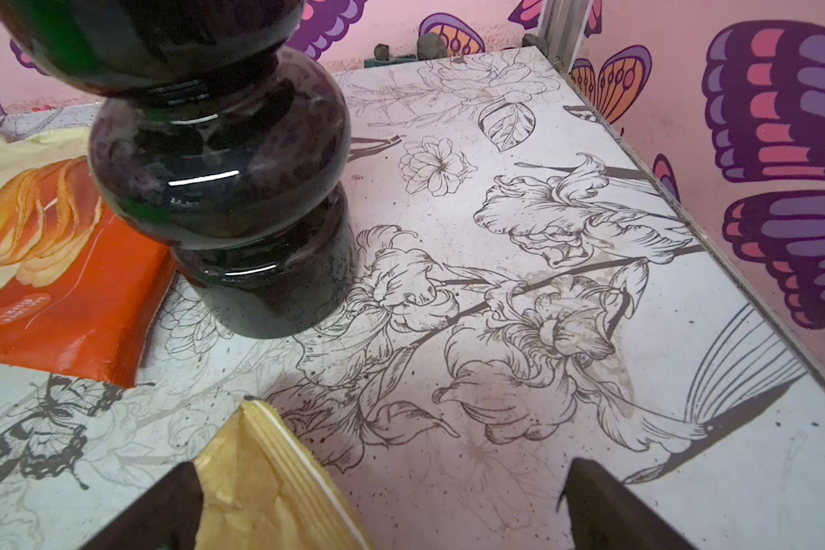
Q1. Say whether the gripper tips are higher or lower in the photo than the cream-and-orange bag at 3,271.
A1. lower

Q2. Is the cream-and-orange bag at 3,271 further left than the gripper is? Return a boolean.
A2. true

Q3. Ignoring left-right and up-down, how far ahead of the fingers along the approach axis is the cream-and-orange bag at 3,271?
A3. 13.6 centimetres

